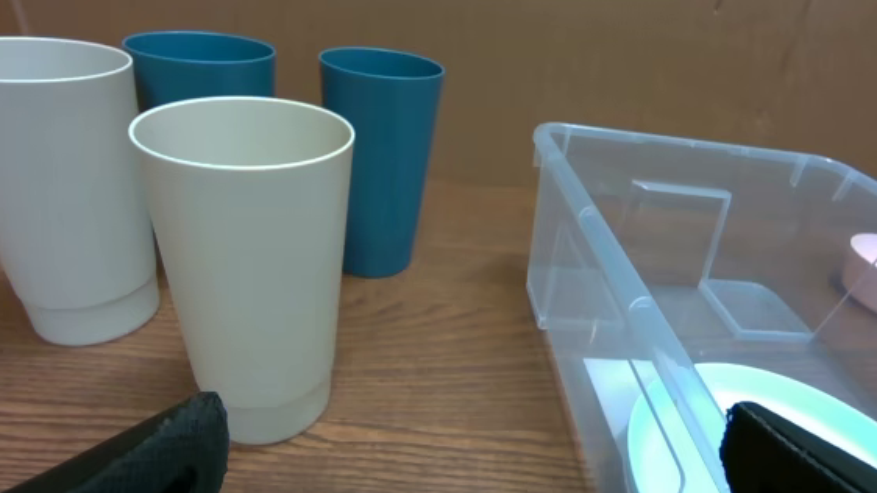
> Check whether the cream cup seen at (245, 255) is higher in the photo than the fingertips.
Yes.
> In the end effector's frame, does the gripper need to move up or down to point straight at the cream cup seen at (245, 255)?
Down.
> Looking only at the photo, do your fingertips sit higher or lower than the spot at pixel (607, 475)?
Higher.
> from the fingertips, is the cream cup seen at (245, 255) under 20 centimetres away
Yes.
